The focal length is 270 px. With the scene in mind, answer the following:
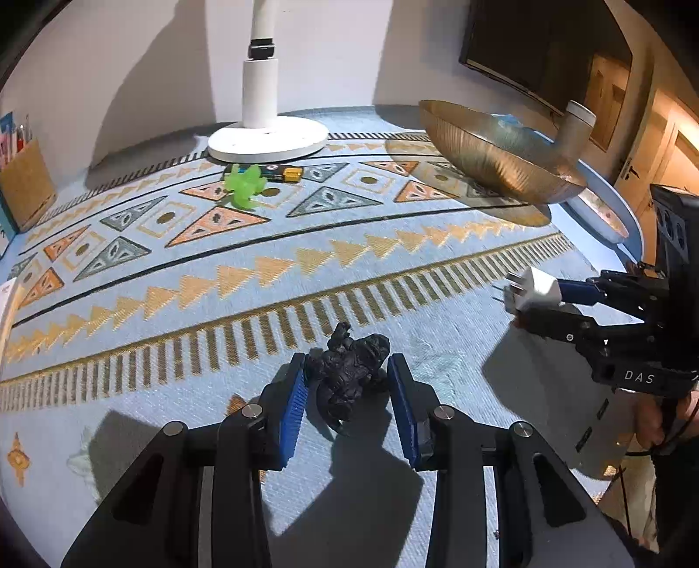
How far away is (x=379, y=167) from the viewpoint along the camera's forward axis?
0.280 m

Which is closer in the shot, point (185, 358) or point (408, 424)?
point (408, 424)

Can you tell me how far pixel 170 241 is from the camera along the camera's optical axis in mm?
173

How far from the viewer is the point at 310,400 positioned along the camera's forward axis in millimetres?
117

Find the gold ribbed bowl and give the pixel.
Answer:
(494, 153)

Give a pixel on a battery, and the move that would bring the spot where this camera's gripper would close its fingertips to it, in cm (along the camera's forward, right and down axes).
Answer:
(284, 173), offset (10.0, -5.7, -14.6)

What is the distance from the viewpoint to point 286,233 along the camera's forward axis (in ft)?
0.623

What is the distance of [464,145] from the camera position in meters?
0.235

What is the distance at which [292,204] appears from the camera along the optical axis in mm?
215

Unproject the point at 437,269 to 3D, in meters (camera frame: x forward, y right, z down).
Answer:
(0.184, 0.065, -0.016)

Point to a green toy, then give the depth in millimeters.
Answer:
(245,184), 203 millimeters

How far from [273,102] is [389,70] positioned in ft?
0.762

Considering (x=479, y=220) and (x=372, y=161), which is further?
(x=372, y=161)

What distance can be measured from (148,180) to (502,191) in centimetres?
42.1

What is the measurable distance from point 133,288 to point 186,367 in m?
0.080

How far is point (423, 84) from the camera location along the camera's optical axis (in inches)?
15.22

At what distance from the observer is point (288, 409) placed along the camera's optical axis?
7.9 centimetres

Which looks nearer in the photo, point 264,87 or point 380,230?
point 380,230

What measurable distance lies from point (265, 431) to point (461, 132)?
295 millimetres

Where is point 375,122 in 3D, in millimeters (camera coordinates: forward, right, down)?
(398, 50, -293)

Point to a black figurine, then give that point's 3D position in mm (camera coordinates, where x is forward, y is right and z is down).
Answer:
(350, 380), at (110, 2, 38)
